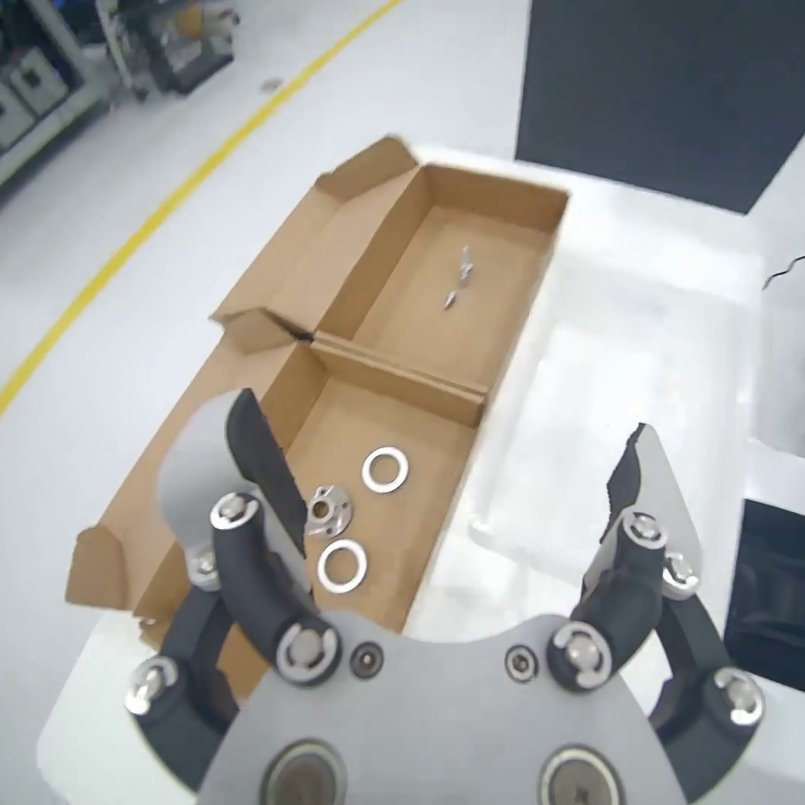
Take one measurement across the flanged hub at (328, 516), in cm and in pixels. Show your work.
True size ≈ 5.6 cm
Edges: (326, 538), (333, 485)
Size in the image = √((333 − 326)² + (538 − 485)²) = 53 px
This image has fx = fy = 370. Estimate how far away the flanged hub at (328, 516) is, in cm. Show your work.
Depth = focal length × true size / size in the image = 370 × 5.6 / 53 = 39.1 cm
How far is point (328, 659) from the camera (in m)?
0.06
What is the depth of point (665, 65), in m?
0.80
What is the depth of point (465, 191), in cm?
52.8
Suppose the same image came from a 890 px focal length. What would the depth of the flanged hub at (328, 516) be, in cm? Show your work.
Depth = focal length × true size / size in the image = 890 × 5.6 / 53 = 94.0 cm
